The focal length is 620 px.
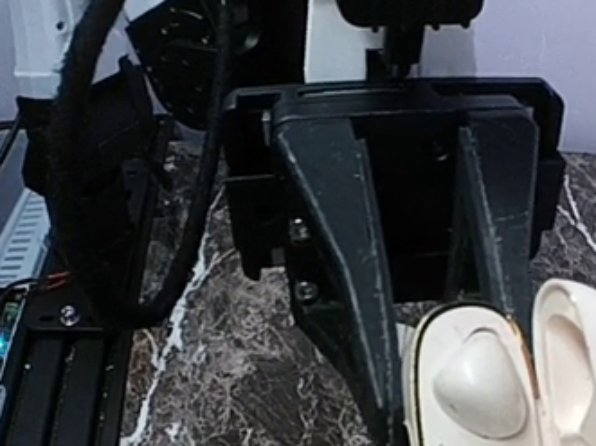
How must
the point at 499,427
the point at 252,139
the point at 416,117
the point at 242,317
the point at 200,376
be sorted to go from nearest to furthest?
the point at 499,427 → the point at 416,117 → the point at 252,139 → the point at 200,376 → the point at 242,317

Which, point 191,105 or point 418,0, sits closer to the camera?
point 418,0

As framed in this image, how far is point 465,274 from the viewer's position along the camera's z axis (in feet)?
0.531

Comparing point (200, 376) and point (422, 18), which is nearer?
point (422, 18)

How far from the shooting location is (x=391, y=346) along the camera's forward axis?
0.387 ft

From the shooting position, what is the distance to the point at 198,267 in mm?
463

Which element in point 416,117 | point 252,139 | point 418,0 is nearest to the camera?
point 418,0

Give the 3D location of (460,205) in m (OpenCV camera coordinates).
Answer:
(0.043, -0.005, 0.159)

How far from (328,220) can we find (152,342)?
0.297 meters

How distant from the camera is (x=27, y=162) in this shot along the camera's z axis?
1.276 feet

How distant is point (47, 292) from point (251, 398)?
17.4 cm

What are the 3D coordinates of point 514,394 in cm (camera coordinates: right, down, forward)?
(3.6, 2.8, 9.6)

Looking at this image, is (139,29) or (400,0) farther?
(139,29)

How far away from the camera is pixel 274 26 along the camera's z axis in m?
0.254

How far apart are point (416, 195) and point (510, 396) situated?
0.085 m

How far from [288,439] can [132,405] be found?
0.327 ft

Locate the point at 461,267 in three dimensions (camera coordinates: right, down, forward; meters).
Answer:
(0.045, 0.012, 0.163)

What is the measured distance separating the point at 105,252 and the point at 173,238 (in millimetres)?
60

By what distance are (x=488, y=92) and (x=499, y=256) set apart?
0.221 feet

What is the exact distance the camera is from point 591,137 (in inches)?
27.67

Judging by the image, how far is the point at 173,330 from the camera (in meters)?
0.415

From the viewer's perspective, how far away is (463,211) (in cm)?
15.8

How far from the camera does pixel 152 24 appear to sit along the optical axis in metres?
0.271
